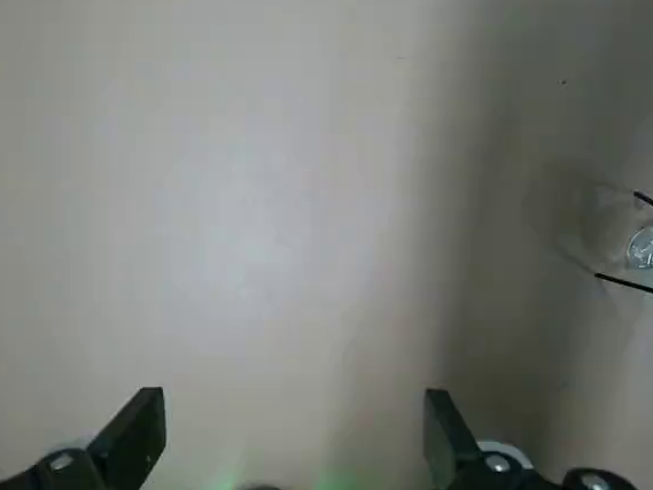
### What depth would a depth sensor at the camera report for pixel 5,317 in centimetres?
64.1 cm

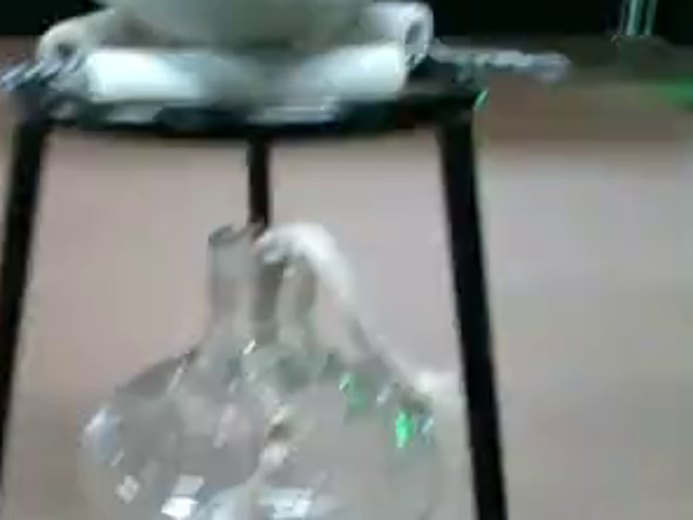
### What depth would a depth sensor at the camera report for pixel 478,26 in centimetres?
140.3 cm

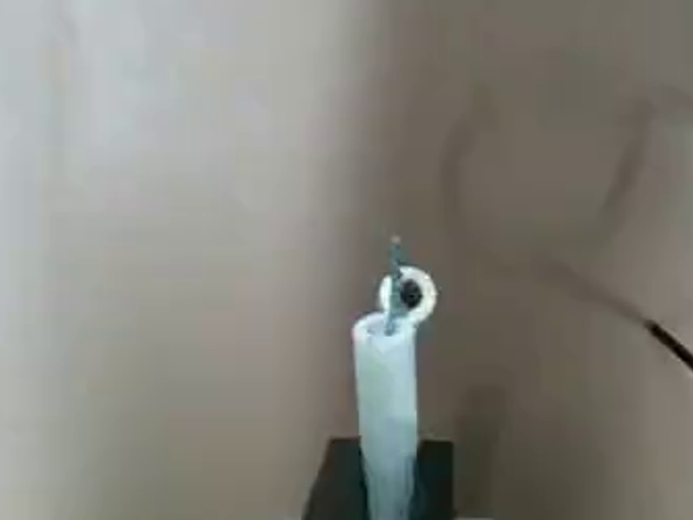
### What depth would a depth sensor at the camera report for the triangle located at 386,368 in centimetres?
14.5 cm

